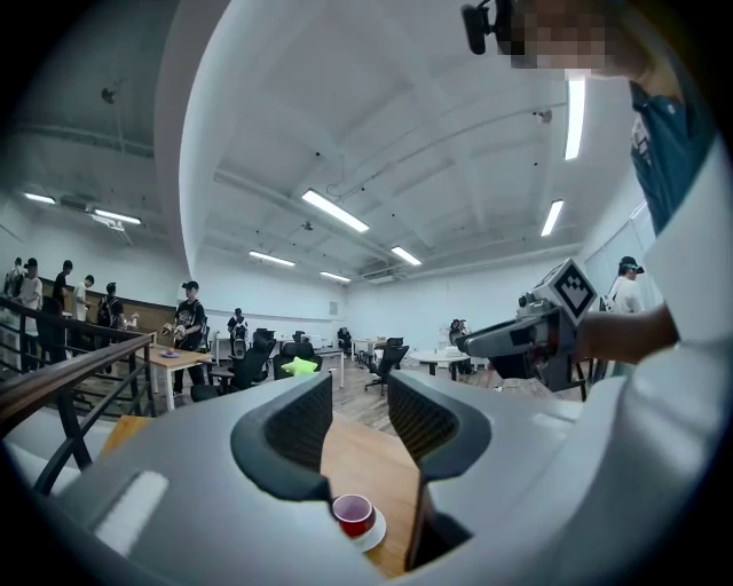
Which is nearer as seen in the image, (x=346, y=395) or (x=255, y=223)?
(x=346, y=395)

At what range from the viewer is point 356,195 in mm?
3230

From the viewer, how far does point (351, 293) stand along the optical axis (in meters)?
7.052

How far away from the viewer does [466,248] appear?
444.2cm

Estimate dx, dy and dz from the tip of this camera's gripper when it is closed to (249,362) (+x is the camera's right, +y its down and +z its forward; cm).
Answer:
(-137.6, 80.8, 166.0)

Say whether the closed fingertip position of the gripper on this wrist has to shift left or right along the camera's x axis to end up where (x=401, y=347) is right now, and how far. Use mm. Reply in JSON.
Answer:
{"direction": "right", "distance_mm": 669}

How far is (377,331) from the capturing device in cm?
629.1

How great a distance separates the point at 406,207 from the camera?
11.899 feet

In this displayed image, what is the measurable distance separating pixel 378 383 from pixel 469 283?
13.047 feet

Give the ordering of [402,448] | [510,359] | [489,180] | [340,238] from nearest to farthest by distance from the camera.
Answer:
[510,359] → [402,448] → [489,180] → [340,238]

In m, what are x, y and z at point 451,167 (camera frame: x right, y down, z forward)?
(1.601, -2.227, 2.515)

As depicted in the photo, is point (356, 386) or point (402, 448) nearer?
point (402, 448)

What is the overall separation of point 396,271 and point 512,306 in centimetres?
375.8

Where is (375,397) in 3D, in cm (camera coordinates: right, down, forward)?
(21.6, 190.4, 277.4)

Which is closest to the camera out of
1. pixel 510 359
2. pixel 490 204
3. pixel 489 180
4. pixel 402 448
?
pixel 510 359

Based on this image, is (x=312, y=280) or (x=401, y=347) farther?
(x=312, y=280)

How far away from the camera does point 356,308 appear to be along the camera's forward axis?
22.545ft

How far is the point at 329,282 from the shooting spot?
23.000 ft

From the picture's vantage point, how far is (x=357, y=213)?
3.788 m

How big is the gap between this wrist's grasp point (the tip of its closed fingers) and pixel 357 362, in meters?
6.198

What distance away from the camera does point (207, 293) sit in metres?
4.033

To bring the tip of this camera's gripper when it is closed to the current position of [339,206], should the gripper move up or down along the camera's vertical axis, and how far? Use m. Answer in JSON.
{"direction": "up", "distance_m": 1.282}

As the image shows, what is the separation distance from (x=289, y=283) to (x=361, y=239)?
3.244m

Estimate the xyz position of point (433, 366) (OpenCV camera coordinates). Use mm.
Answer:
(1139, 1230, 2540)

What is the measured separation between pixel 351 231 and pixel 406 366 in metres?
4.356

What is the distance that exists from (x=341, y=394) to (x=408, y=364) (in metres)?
3.050

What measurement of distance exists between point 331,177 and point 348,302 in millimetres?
5027
